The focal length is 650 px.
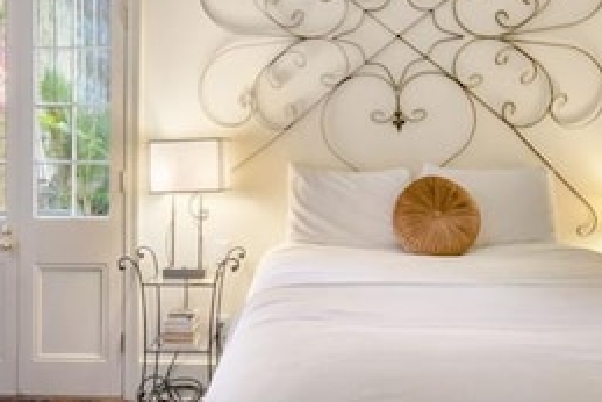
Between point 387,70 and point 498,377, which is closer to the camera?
point 498,377

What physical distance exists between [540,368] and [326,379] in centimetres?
43

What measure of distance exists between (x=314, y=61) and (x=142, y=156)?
0.97 meters

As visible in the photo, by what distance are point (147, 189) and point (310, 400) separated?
212 centimetres

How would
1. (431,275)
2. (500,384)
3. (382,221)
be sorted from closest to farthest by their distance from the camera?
1. (500,384)
2. (431,275)
3. (382,221)

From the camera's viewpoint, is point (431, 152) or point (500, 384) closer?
point (500, 384)

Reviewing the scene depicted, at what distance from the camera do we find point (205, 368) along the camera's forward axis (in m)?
3.26

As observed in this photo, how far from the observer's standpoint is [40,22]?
314cm

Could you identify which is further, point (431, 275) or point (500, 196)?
point (500, 196)

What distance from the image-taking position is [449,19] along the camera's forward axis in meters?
3.16

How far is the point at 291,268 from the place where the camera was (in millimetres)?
2268

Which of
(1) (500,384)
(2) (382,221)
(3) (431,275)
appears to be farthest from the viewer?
(2) (382,221)

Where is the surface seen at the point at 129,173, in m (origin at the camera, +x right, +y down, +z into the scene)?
(-0.84, -0.14, 3.17)

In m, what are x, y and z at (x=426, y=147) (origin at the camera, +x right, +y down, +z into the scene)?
(0.61, -0.27, 3.20)

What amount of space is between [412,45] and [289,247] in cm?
120

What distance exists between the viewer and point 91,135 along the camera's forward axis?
319cm

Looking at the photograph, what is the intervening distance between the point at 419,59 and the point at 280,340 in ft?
6.74

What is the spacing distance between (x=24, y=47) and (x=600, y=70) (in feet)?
9.24

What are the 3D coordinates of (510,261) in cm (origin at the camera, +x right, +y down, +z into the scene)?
(78, 22, 247)

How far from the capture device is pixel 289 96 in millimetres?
3186

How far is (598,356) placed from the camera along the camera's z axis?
1.40 meters

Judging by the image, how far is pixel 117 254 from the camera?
322cm

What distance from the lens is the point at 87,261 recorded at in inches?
127
